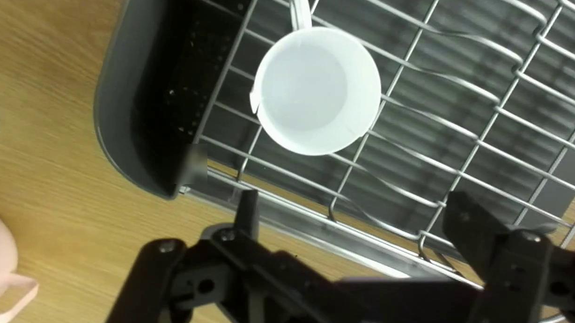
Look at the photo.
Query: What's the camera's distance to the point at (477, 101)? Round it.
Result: 30 cm.
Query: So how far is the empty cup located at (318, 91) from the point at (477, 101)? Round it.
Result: 15 cm.
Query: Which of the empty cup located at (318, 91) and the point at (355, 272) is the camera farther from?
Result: The point at (355, 272).
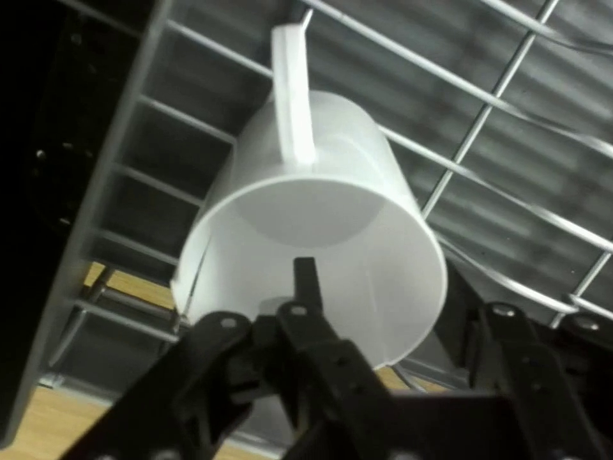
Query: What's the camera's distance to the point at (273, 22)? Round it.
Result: 18 cm.
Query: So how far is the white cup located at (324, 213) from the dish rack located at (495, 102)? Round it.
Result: 8 cm.
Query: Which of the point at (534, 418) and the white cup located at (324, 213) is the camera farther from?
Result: The white cup located at (324, 213).
